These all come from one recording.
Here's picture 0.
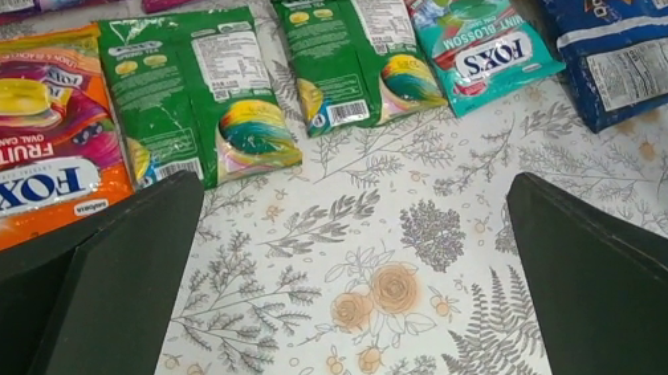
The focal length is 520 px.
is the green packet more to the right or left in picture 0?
Left.

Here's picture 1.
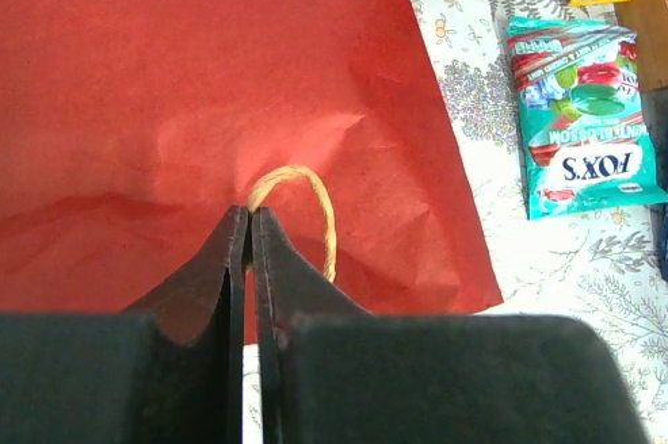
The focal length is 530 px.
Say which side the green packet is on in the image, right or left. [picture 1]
Right.

